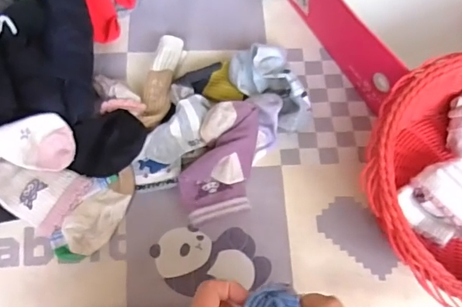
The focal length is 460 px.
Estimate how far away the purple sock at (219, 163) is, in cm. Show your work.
Edges: (217, 103), (198, 226)
Actual size ~ 14.9 cm
Size in pixels = sqrt((217 - 198)**2 + (226 - 103)**2) = 124 px
Distance from the camera = focal length * actual size / size in pixels = 460 * 14.9 / 124 = 55.3 cm
